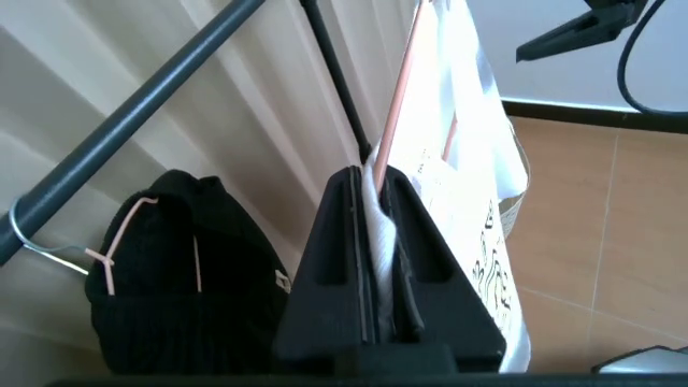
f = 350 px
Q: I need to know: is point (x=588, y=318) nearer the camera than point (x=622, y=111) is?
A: Yes
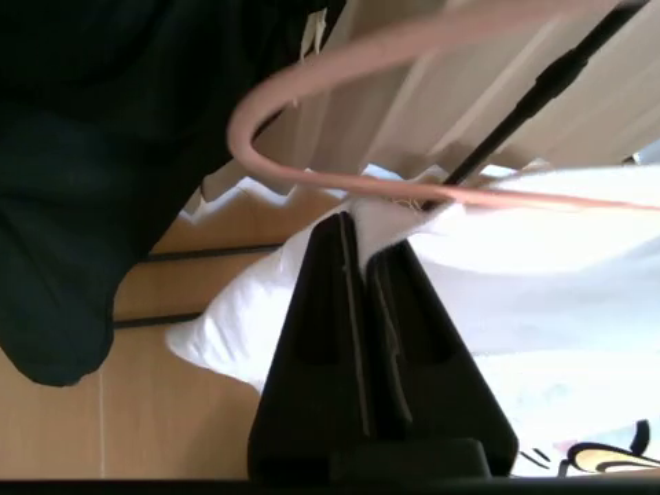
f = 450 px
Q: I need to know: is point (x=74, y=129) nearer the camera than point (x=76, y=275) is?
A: Yes
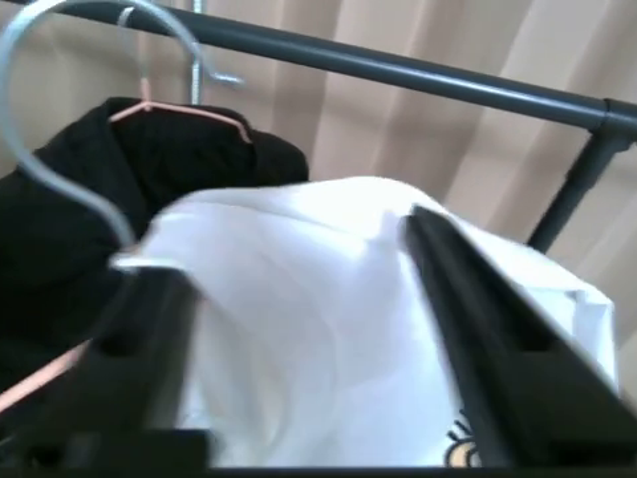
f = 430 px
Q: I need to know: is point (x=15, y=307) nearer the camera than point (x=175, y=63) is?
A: Yes
